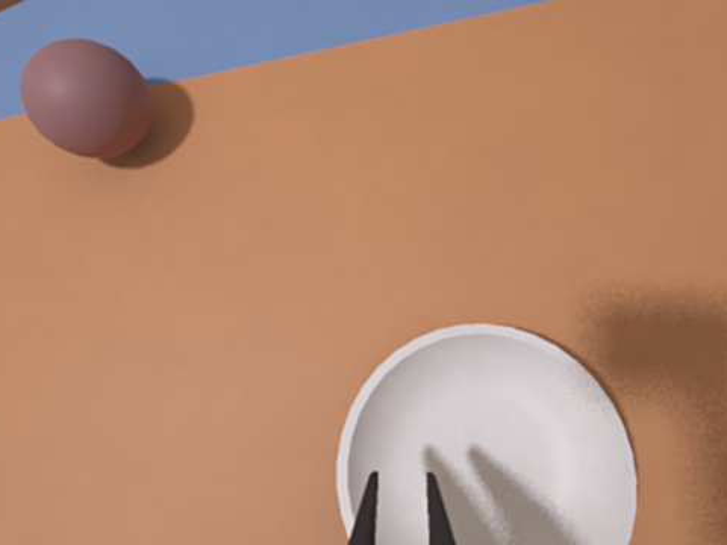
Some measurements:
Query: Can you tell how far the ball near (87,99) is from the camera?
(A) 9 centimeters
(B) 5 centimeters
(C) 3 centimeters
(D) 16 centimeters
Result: D
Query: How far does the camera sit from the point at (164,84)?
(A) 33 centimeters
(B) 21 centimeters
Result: B
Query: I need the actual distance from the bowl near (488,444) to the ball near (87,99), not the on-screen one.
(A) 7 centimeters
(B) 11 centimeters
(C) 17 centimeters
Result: C
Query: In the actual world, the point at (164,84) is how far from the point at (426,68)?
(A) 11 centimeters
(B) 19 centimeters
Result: A
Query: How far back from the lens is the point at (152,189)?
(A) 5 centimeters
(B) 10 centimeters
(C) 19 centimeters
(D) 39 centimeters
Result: C
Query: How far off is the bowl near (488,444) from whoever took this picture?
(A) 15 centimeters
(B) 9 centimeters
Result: A
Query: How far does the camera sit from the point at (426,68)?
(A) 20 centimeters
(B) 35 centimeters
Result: A
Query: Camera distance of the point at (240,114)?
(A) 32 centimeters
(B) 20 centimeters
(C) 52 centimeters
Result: B
